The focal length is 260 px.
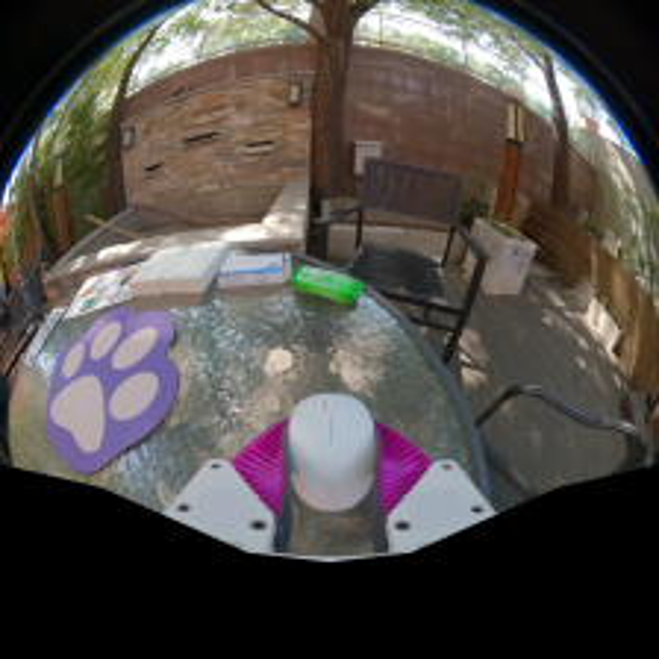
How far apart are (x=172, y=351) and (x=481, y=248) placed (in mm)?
920

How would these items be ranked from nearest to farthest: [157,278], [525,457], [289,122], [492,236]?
[157,278], [525,457], [492,236], [289,122]

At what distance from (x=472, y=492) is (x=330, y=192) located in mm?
2982

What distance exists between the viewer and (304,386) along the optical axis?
0.232 meters

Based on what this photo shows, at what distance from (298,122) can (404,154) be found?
1344mm

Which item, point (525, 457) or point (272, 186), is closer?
point (525, 457)

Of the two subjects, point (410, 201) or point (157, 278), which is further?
point (410, 201)

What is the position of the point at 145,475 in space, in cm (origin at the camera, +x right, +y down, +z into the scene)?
(-15.6, 12.4, 14.5)

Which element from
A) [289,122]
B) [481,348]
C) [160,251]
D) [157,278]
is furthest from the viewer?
[289,122]

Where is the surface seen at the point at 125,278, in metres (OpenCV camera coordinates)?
(-0.407, -0.100, 0.379)

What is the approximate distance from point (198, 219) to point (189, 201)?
0.306 m

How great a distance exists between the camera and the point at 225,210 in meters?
2.702

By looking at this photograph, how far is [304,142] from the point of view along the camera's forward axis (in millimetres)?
2254

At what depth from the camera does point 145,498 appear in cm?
12.9

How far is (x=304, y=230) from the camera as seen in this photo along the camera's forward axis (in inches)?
51.61

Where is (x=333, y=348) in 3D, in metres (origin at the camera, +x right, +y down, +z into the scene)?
(0.004, 0.021, 0.270)

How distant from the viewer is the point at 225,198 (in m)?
2.609

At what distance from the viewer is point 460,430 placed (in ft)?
0.652

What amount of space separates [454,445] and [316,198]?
2974mm

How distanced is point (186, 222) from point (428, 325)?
3.096m

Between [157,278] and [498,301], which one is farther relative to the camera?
[498,301]

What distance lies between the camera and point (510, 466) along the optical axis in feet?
1.396

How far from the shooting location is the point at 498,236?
150.8 cm
